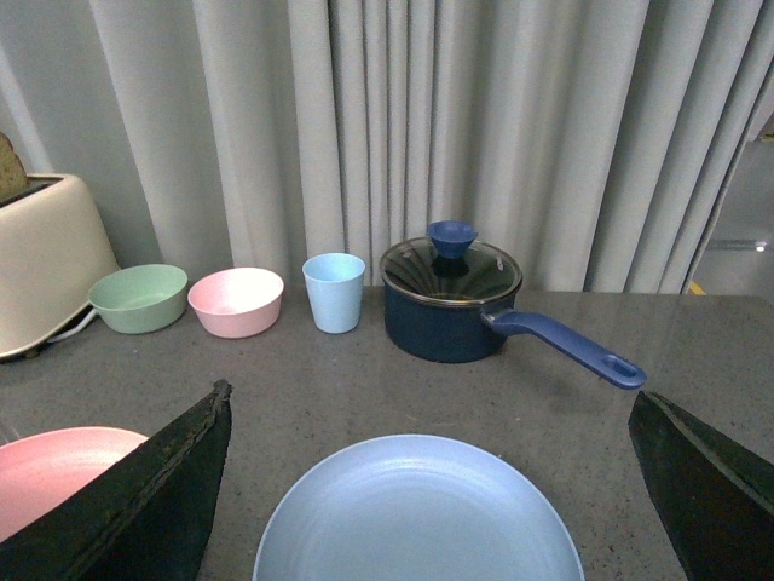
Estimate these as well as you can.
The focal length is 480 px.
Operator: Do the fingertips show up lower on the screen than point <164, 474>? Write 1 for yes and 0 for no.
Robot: 0.
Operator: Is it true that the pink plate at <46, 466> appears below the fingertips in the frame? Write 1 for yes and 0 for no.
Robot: 1.
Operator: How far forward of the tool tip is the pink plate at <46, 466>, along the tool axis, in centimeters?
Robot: ~19.2 centimeters.
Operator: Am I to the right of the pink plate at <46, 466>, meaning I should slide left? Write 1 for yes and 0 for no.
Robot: 1
